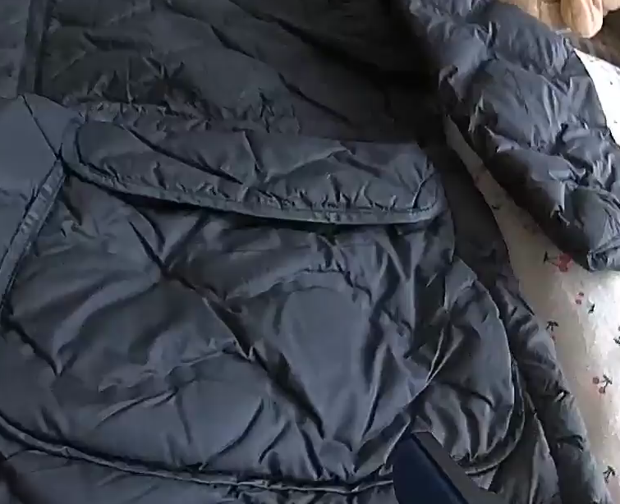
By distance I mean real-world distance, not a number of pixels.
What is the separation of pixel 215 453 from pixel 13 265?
9.5 centimetres

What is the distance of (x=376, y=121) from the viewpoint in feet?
1.185

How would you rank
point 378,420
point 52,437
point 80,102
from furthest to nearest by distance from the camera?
point 80,102 → point 378,420 → point 52,437

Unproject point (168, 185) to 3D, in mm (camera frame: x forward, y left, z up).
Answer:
(226, 64, 31)

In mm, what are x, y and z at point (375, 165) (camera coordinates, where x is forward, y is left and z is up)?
(281, -38, 48)

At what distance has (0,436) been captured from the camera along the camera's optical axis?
0.374 ft

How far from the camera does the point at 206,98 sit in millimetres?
318

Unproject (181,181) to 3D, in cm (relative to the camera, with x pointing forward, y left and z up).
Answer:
(23.0, 5.9, 3.3)

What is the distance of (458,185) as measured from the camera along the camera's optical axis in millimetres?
316

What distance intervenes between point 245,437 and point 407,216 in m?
0.155

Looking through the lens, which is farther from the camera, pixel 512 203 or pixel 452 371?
pixel 512 203

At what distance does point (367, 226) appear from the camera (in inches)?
10.02

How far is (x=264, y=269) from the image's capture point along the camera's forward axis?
0.686 ft

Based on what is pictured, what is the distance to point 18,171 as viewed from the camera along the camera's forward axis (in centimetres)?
18.2

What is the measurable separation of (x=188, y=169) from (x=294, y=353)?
0.111 metres

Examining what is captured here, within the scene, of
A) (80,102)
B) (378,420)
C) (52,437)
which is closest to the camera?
(52,437)

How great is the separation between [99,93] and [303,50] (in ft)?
0.537

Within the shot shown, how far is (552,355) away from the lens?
214 mm

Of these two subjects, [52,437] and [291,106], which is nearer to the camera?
[52,437]

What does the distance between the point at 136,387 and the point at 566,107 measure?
1.108ft

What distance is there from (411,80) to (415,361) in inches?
10.72

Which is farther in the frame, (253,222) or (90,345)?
(253,222)

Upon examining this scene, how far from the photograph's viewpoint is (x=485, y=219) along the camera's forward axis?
303 millimetres
